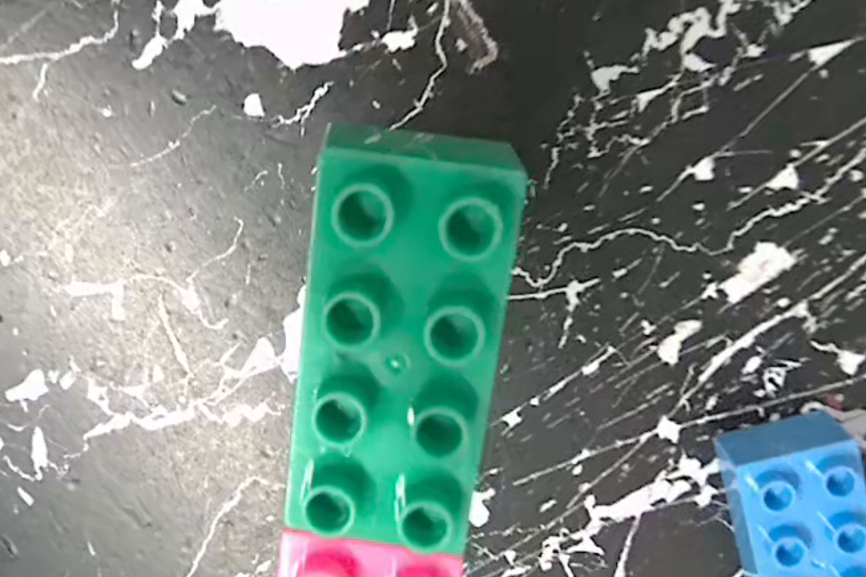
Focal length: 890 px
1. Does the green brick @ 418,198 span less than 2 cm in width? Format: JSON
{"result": false}
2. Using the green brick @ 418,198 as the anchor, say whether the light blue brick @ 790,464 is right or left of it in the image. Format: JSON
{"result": "right"}
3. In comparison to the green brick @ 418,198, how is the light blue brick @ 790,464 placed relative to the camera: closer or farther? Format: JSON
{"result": "farther"}
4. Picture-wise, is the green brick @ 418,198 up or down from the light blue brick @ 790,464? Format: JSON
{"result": "up"}
